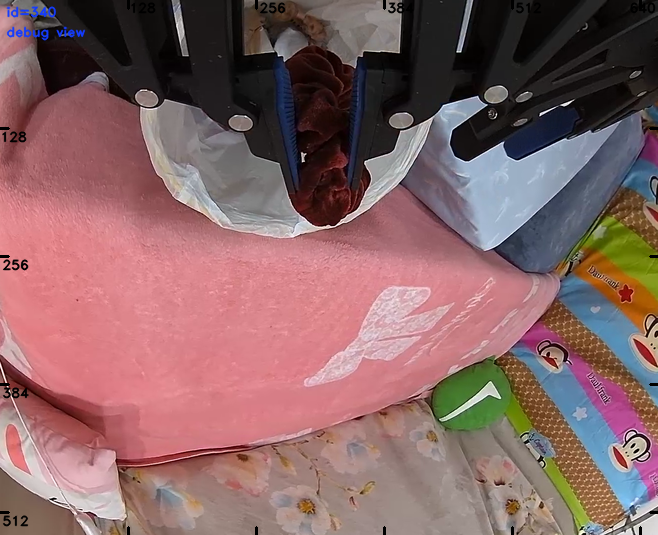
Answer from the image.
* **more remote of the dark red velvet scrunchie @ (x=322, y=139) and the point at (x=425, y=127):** The point at (x=425, y=127)
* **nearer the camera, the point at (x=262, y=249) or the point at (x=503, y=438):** The point at (x=262, y=249)
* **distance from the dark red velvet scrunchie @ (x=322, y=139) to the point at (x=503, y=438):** 144.6 cm
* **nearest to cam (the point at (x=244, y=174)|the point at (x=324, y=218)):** The point at (x=324, y=218)
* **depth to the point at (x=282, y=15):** 26.9 cm
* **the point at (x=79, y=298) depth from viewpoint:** 21.7 cm
